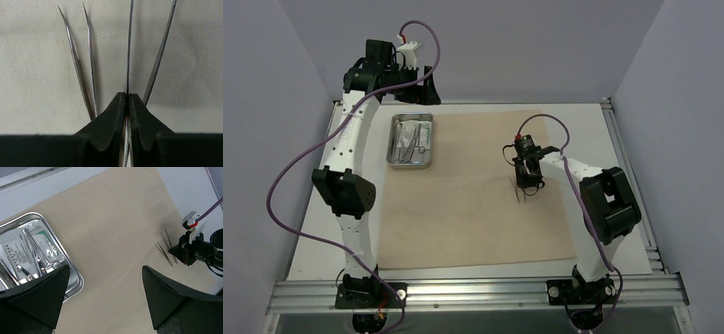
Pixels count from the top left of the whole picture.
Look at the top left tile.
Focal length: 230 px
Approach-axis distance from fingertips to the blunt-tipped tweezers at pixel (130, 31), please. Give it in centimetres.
roughly 2.5 cm
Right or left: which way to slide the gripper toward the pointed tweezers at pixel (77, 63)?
left
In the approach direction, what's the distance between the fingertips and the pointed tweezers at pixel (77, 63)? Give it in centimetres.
roughly 1.5 cm
